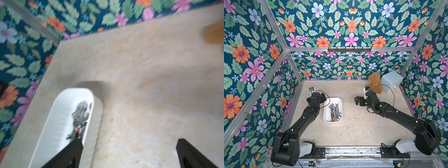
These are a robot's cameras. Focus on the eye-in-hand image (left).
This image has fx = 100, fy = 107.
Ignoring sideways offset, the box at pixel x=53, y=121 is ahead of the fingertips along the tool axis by 18 cm.
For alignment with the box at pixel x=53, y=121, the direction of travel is left.
